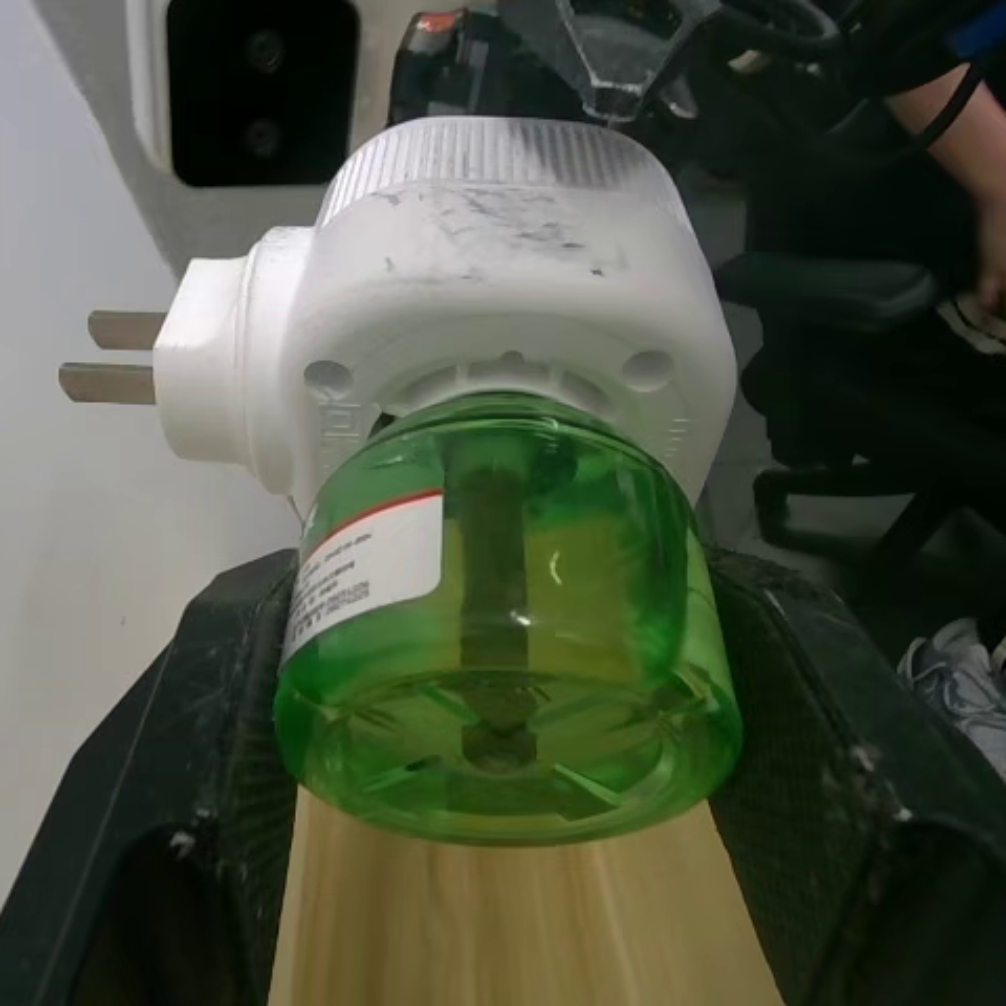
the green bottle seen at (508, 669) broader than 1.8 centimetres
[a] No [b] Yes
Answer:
b
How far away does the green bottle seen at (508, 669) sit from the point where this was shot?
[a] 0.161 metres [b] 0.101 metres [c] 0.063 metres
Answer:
c
